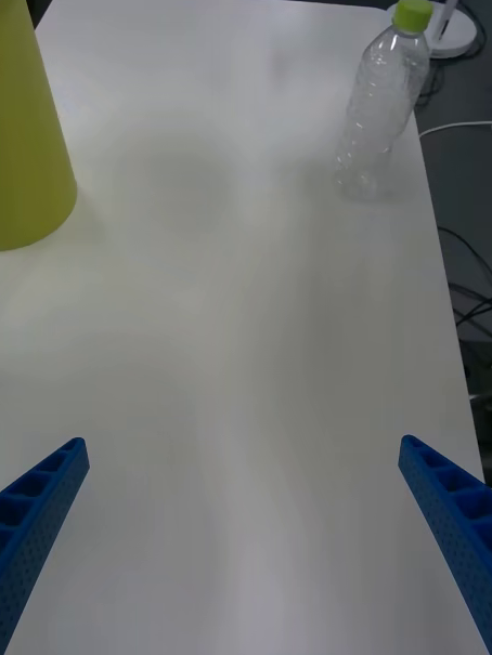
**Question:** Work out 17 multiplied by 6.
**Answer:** 102

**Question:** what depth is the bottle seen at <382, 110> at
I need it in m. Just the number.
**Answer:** 0.421

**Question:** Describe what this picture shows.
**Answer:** A white tabletop holds a clear plastic bottle with a green cap and part of a yellow-green object with a rounded base, with two blue gripper fingers in the foreground and cables off to the right.

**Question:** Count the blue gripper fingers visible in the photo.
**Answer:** Two

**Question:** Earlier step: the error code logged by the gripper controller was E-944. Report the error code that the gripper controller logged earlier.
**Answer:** The gripper controller logged error code E-944.

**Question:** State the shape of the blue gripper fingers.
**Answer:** They are wedge-shaped, tapering to a narrow tip.

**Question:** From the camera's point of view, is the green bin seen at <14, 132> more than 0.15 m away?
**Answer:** yep

